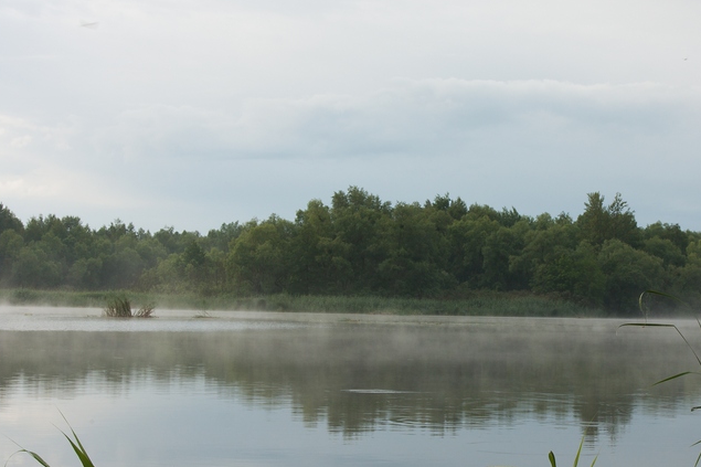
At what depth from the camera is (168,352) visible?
1704 centimetres

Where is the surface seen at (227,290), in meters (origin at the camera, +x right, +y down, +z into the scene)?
(-8.22, 3.95, 70.69)

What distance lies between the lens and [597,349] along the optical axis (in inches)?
864

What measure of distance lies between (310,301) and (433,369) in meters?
42.6

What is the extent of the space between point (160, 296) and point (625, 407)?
173 ft

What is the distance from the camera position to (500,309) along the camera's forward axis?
207 feet

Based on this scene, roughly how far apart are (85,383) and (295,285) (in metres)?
59.9

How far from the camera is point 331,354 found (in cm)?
1756

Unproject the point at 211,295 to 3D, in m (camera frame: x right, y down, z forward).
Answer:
(-9.24, 4.21, 70.04)

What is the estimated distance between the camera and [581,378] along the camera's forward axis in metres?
13.4

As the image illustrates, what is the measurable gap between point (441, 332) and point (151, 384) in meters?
19.7

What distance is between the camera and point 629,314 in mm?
69451

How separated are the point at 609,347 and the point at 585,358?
5.30m

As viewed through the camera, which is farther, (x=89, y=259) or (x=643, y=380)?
(x=89, y=259)

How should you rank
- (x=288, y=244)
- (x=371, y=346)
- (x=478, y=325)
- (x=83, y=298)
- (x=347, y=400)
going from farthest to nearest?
(x=288, y=244) > (x=83, y=298) > (x=478, y=325) > (x=371, y=346) > (x=347, y=400)

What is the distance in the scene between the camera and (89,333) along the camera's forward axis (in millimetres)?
23547

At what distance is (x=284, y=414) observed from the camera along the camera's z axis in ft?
28.9

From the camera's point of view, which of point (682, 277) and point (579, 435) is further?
point (682, 277)

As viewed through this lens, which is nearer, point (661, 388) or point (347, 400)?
point (347, 400)

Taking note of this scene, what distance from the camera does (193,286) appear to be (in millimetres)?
72577

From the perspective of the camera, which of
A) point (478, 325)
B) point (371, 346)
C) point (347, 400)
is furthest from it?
point (478, 325)

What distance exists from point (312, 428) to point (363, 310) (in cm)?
5019

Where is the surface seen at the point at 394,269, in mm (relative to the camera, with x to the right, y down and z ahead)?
(3080, 2546, 70968)
